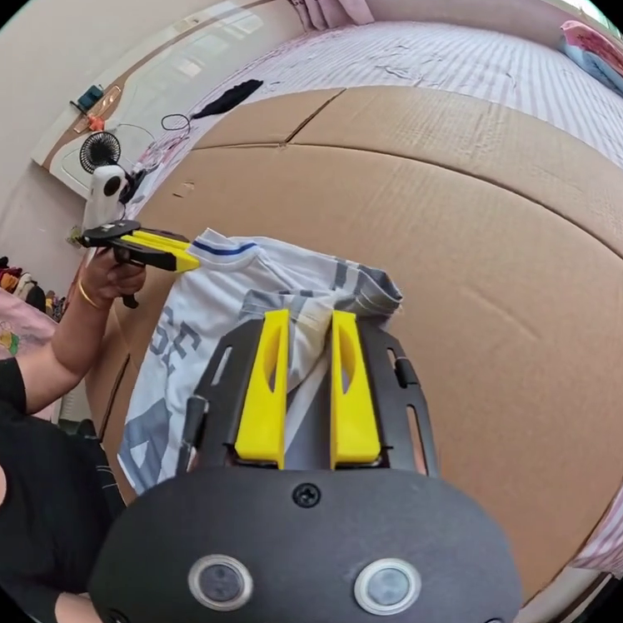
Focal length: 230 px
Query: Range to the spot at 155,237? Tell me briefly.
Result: 38.7 centimetres or so.
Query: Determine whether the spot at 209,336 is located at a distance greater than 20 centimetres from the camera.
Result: yes
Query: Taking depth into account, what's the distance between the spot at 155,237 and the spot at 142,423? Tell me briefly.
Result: The distance is about 35.9 centimetres.
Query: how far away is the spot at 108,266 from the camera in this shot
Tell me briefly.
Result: It's about 38.1 centimetres away.
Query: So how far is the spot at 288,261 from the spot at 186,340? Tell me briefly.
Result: 22.1 centimetres
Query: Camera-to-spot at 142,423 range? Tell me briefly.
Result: It's about 33.7 centimetres away.
